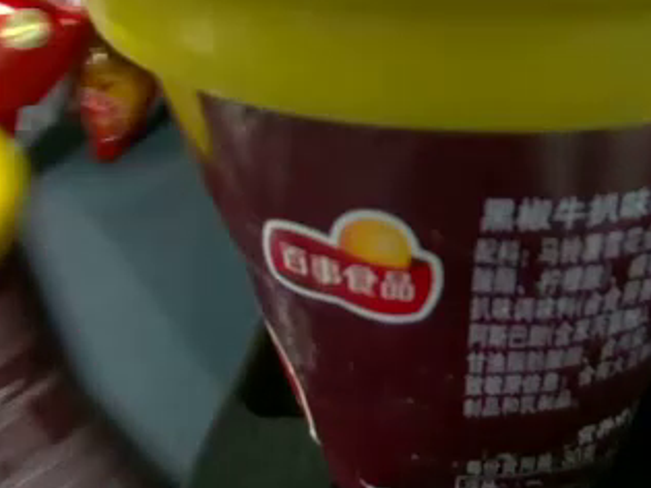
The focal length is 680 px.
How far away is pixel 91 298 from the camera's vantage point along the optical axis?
408 millimetres

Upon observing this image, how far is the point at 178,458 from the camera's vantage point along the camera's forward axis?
324 millimetres

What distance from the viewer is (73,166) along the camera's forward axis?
1.671 feet

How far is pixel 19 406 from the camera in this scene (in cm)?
17.7

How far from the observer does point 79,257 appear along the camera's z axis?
0.435 metres

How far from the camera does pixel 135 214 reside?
461 mm

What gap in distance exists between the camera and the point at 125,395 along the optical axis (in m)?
0.354

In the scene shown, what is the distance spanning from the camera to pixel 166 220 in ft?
1.482

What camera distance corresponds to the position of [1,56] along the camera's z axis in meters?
0.479
